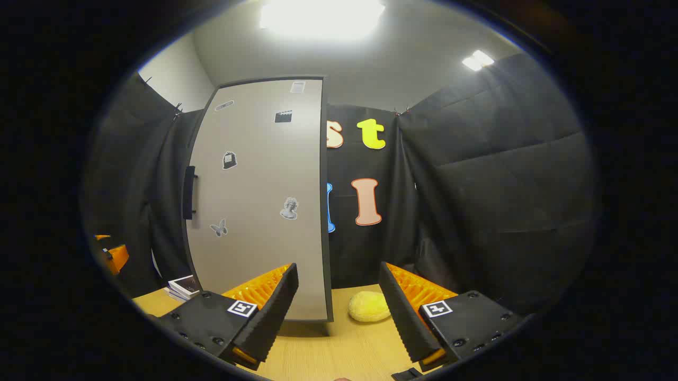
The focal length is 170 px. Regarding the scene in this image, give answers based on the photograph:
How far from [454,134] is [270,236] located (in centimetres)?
100.0

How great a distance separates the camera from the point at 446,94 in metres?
0.72

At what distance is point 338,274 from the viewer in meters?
1.02

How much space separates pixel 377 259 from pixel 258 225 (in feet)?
2.95

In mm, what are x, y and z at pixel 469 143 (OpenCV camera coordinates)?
(662, -294, 634)

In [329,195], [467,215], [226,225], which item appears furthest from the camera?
[329,195]

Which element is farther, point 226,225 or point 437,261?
point 437,261

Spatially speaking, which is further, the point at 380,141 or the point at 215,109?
the point at 380,141

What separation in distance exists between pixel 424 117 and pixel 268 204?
1118 mm

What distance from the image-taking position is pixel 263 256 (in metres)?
0.33

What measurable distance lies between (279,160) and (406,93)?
5.258 ft

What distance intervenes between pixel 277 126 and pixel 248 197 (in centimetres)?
21.5

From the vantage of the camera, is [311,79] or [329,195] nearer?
[311,79]

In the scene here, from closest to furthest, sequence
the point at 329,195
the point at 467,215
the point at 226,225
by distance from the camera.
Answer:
1. the point at 226,225
2. the point at 467,215
3. the point at 329,195

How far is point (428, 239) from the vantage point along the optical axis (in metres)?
0.88

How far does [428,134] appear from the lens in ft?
2.97

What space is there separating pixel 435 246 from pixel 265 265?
2.912 ft

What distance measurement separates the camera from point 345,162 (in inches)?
44.67

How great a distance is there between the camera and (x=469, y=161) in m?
0.65

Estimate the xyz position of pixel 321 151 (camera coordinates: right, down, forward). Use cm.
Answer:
(-4.3, -11.6, 38.9)

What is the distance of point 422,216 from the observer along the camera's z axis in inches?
37.38

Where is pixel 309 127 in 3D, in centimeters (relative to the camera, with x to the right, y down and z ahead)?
(-7.8, -19.5, 39.6)

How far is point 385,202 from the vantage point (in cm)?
107.2
